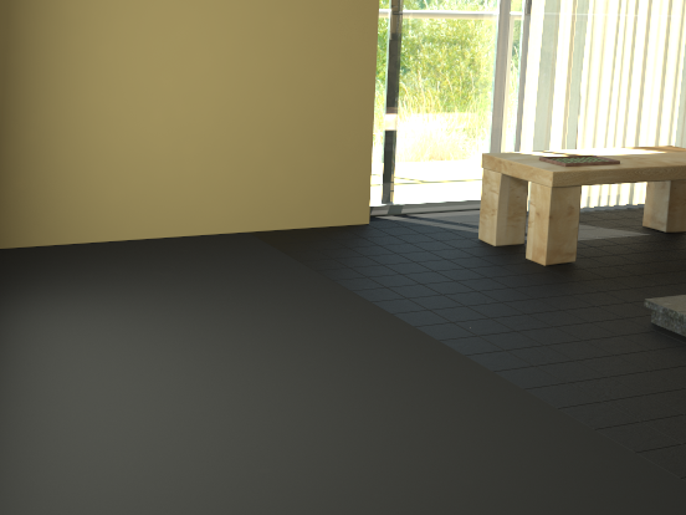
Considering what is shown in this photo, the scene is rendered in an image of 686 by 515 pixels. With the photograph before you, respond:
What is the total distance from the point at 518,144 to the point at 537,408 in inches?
117

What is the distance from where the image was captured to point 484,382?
3.29 m

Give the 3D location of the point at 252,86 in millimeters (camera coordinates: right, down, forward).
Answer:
(-405, -768, 4908)

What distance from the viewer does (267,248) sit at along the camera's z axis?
4.79m

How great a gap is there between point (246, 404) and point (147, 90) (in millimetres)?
2092

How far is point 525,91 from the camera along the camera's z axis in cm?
554

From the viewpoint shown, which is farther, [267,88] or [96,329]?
[267,88]

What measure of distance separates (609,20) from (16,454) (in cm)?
407

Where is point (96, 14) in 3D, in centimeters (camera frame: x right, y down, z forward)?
(-103, -102, 451)

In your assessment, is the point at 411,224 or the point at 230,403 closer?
the point at 230,403

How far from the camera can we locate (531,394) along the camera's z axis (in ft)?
10.5

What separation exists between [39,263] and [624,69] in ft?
10.5

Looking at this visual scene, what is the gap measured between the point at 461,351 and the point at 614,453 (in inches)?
31.4

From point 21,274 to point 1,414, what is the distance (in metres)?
1.42

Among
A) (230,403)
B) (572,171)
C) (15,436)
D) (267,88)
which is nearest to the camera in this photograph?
(15,436)

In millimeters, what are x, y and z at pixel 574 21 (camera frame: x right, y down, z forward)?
(1166, -1188, 5569)

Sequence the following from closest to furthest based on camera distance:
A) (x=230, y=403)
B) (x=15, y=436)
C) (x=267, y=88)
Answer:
(x=15, y=436) < (x=230, y=403) < (x=267, y=88)

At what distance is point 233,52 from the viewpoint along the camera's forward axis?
4826 mm

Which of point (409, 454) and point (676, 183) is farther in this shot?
point (676, 183)

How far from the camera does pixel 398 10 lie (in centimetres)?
534

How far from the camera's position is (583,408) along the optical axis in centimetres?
312

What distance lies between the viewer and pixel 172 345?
11.4 feet

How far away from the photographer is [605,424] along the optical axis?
9.89 ft
